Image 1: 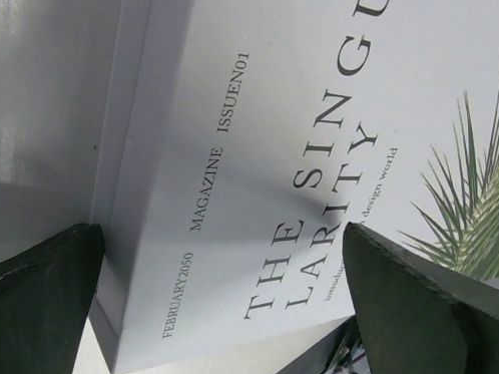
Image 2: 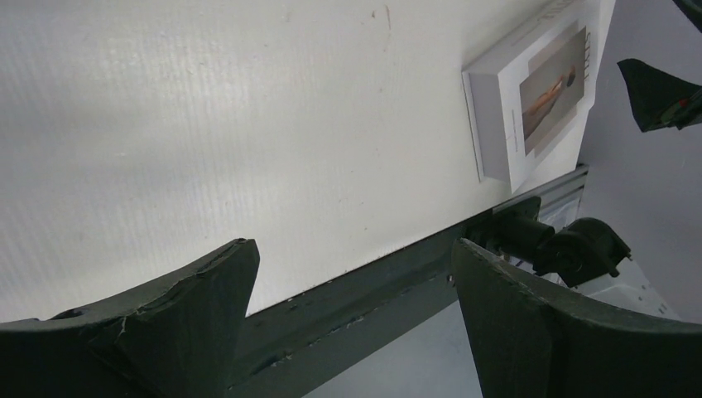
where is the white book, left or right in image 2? Right.
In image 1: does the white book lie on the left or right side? Right.
